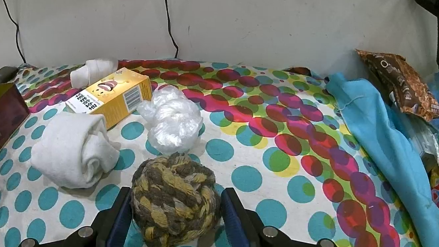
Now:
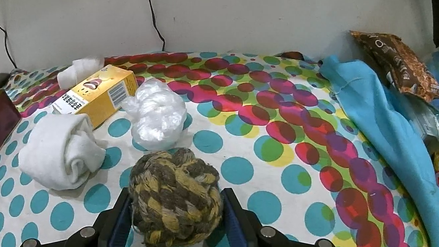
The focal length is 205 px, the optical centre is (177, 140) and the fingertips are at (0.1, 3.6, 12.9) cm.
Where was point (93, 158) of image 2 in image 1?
[109, 159]
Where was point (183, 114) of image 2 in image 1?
[199, 122]
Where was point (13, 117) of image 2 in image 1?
[21, 111]
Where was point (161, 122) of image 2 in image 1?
[178, 128]
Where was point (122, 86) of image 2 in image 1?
[137, 90]
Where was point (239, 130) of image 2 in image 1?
[249, 141]
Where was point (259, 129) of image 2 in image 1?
[268, 140]
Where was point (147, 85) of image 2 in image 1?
[164, 91]
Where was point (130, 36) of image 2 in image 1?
[144, 41]
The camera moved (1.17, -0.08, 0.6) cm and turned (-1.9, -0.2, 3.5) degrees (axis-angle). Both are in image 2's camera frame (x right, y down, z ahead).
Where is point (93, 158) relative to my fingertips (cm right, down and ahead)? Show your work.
Same point in image 1: (109, 159)
Lens distortion: too large to triangulate
Estimated depth ≈ 14.1 cm
Right of the camera ≈ -6.1 cm
Down from the camera ≈ 1.3 cm
From the fingertips = (right, down, depth) − fingertips = (-6.1, 1.3, 14.1) − (0.1, 3.6, 12.9) = (-6.2, -2.3, 1.2) cm
Between the fingers? no
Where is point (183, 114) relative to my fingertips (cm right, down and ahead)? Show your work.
Same point in image 1: (199, 122)
Lens distortion: too large to triangulate
Estimated depth ≈ 14.6 cm
Right of the camera = (x − centre x) × depth / focal length = (183 − 177) × 14.6 / 205 = 0.4 cm
Down from the camera = (y − centre y) × depth / focal length = (114 − 140) × 14.6 / 205 = -1.9 cm
From the fingertips = (right, down, depth) − fingertips = (0.4, -1.9, 14.6) − (0.1, 3.6, 12.9) = (0.3, -5.5, 1.7) cm
Between the fingers? no
